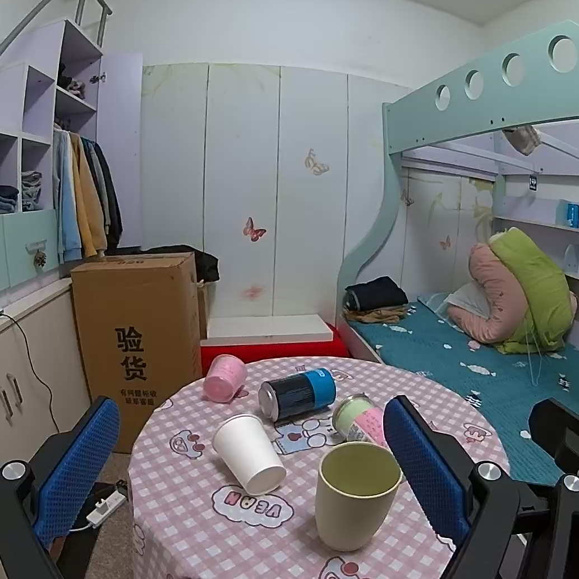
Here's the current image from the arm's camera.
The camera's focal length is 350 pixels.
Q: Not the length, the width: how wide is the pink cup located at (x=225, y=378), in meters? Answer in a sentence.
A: In reality, the pink cup located at (x=225, y=378) is 0.068 meters wide.
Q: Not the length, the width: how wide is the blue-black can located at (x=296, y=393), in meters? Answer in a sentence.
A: In reality, the blue-black can located at (x=296, y=393) is 0.071 meters wide.
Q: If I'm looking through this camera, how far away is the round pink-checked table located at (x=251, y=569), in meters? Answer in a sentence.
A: In camera coordinates, the round pink-checked table located at (x=251, y=569) has a depth of 0.266 meters.
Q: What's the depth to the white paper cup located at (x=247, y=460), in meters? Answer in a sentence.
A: The white paper cup located at (x=247, y=460) has a depth from the camera of 0.370 meters.
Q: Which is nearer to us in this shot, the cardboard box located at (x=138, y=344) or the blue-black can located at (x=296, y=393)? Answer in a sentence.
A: Of the cardboard box located at (x=138, y=344) and the blue-black can located at (x=296, y=393), nearest the camera position is the blue-black can.
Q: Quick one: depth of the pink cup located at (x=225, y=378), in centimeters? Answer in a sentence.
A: Relative to the camera, the pink cup located at (x=225, y=378) sits at a depth of 57.1 centimeters.
